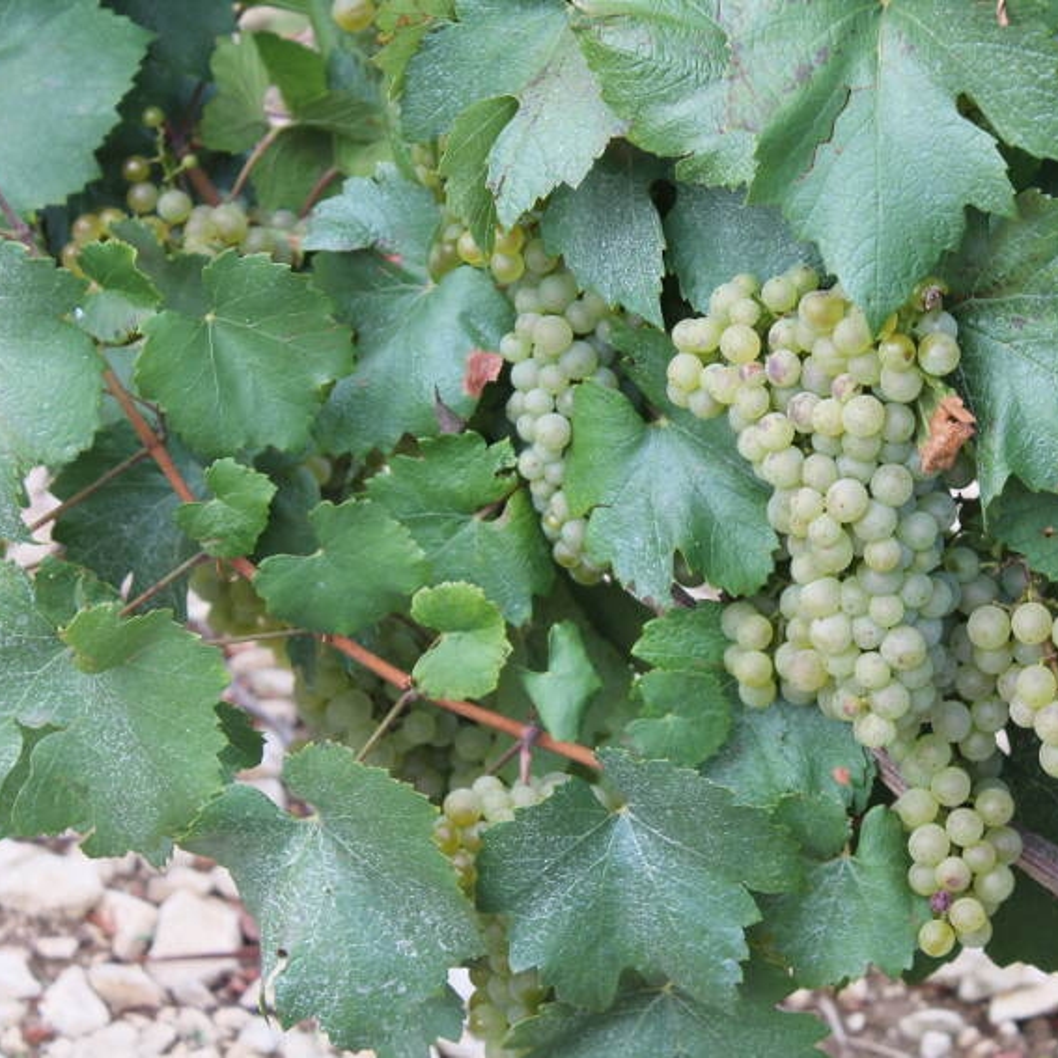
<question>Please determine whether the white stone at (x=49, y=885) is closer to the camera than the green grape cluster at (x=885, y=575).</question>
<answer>no</answer>
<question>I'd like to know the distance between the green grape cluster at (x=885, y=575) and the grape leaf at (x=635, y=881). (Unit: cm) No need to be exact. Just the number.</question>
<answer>13</answer>
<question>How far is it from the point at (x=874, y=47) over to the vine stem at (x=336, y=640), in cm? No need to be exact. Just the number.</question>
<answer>29</answer>
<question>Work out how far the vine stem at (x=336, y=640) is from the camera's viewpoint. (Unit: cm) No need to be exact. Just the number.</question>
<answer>94</answer>
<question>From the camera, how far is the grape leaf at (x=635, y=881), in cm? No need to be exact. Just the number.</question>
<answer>87</answer>
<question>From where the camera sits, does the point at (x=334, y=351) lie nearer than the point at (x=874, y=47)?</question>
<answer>no</answer>
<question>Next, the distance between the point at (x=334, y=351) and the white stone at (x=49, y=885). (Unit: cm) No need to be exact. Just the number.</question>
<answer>49</answer>
